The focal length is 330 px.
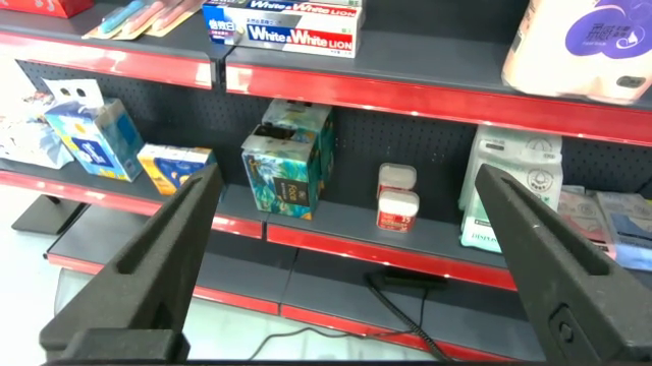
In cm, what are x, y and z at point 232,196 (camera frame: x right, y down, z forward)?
(-21.8, 1.9, 77.3)

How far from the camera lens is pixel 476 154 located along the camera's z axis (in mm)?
707

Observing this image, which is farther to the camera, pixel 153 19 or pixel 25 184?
pixel 25 184

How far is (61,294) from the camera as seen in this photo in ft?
3.49

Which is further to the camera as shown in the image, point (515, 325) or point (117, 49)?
point (515, 325)

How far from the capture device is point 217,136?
0.89 metres

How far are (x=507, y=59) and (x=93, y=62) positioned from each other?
1.935 feet

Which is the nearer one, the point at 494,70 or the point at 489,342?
the point at 494,70

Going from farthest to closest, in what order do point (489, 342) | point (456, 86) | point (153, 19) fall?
1. point (489, 342)
2. point (153, 19)
3. point (456, 86)

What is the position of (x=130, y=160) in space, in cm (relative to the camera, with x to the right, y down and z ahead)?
(-46.3, -6.7, 78.0)

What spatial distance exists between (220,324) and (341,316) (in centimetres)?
37.0

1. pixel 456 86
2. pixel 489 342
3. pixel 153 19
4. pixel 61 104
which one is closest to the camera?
pixel 456 86

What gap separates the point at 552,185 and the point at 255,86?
61.3 cm

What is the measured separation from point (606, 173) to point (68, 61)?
109.0cm

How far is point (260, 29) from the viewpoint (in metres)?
0.46

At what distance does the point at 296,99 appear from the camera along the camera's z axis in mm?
454

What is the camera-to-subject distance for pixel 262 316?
1.00m

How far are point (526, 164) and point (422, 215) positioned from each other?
237 mm

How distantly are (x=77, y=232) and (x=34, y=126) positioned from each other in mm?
436

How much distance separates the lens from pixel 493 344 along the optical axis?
908 millimetres

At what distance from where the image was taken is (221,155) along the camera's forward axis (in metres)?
0.85

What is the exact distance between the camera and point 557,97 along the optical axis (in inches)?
15.62

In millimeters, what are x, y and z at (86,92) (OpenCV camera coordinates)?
(-515, -207, 704)
